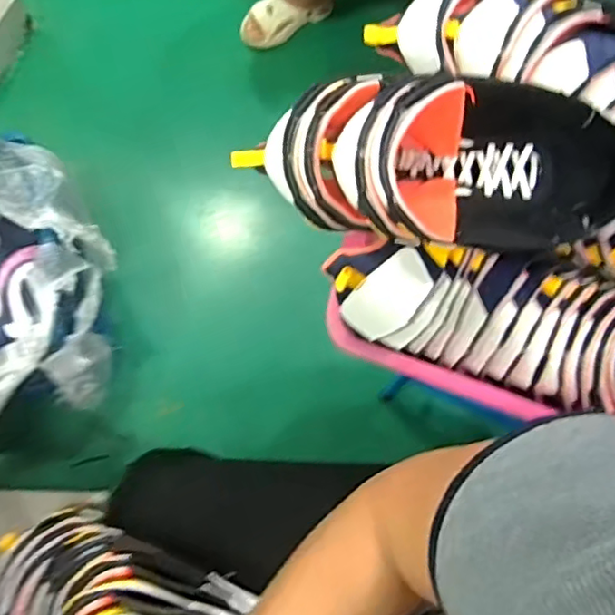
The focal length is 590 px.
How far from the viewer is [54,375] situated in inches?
39.84

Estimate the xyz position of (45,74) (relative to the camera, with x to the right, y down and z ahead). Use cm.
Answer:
(-61.7, -56.4, 137.0)

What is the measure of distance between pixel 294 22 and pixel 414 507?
131.7cm

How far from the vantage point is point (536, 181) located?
53.0 centimetres

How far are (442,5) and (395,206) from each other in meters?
0.236

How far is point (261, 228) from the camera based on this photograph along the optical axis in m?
1.282

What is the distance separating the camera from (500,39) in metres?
0.537

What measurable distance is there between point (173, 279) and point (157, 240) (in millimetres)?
91

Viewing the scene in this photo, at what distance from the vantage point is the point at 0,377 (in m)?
0.915

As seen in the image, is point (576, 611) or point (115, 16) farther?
point (115, 16)

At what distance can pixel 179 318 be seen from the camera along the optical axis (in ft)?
4.154

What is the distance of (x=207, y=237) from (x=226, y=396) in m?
0.332

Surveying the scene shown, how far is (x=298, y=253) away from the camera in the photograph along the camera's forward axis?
1.269m

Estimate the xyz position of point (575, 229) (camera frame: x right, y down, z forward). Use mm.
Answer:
(238, -72, 501)

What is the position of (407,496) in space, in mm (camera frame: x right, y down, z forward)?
(61, 105, 372)

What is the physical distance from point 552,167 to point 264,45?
42.44 inches

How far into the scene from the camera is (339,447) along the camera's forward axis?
48.73 inches

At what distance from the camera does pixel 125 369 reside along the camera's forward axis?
123.5 cm

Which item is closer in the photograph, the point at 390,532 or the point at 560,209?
the point at 390,532

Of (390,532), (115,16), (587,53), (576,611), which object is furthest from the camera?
(115,16)

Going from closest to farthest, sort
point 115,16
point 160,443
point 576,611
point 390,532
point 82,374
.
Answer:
point 576,611
point 390,532
point 82,374
point 160,443
point 115,16

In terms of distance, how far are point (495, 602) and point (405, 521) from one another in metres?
0.120

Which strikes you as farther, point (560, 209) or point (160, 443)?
point (160, 443)
